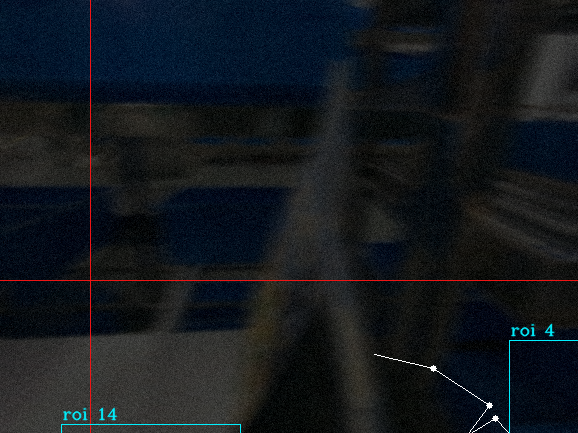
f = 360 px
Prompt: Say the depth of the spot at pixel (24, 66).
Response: approximately 389 mm

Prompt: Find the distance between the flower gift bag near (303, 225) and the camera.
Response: approximately 132 mm

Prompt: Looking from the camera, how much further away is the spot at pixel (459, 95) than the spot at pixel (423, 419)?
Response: approximately 397 mm

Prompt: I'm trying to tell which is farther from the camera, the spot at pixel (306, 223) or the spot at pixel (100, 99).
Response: the spot at pixel (100, 99)

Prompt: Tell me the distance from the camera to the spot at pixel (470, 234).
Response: approximately 577 mm

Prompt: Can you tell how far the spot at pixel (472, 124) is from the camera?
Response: approximately 504 mm

